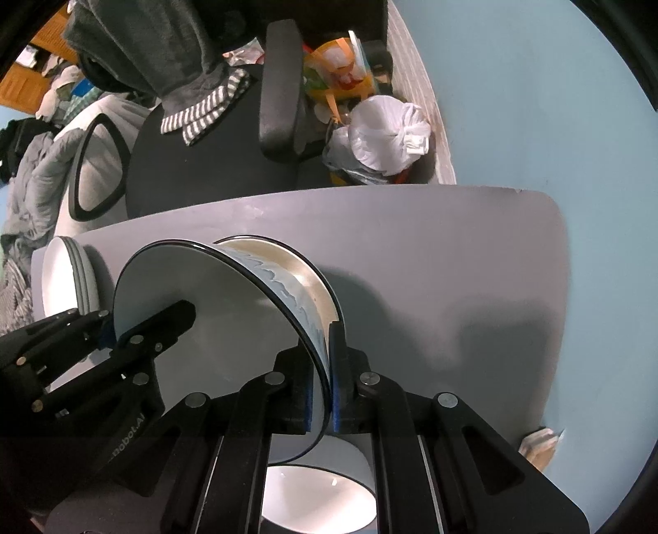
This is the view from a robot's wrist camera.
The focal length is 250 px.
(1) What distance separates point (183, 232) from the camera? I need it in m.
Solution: 0.211
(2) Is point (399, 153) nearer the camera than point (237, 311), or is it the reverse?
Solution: point (237, 311)
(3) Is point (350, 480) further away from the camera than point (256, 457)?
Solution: yes
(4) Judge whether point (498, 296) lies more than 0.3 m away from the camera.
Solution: no
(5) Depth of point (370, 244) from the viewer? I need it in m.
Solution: 0.181
